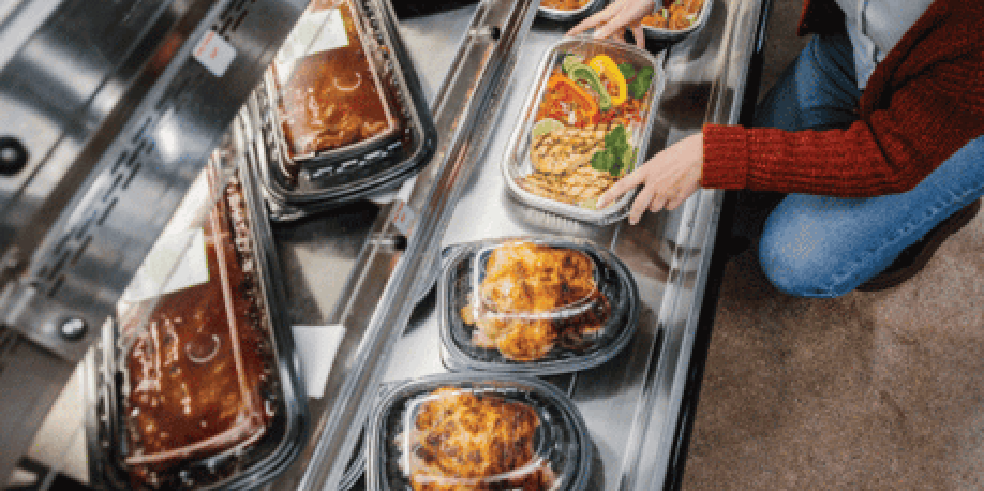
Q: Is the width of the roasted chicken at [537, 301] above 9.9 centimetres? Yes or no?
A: yes
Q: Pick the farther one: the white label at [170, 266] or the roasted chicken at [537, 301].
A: the roasted chicken
